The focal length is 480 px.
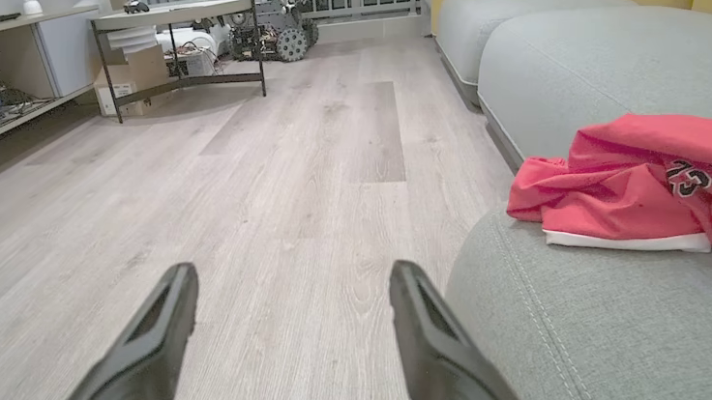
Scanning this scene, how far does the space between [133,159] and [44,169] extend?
1.209ft

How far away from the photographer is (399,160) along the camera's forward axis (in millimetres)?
1549

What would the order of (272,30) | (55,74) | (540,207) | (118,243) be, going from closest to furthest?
(540,207)
(118,243)
(55,74)
(272,30)

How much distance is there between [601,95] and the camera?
0.884m

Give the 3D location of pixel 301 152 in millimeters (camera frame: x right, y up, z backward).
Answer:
(-191, 164, -1680)

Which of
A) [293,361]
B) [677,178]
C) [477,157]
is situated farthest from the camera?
[477,157]

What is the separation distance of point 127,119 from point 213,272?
5.080ft

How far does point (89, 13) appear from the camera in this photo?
87.20 inches

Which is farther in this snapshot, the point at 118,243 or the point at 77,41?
the point at 77,41

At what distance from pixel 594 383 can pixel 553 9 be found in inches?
63.43

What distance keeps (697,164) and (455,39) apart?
1.869m

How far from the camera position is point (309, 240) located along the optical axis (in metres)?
1.148

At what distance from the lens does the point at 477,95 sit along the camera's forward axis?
6.110 feet

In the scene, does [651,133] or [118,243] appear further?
[118,243]

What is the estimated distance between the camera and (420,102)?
2.089 metres

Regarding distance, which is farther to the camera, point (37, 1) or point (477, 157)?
point (37, 1)

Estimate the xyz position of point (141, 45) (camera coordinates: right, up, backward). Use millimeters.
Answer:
(-1049, 759, -2263)

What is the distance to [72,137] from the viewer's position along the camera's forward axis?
81.04 inches

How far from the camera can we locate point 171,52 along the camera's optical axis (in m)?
2.587

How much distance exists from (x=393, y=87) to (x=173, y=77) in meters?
1.238

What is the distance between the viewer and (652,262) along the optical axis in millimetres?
390

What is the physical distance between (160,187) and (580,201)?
4.371 ft

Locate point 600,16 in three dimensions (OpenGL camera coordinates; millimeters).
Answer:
(640, 485, -1370)
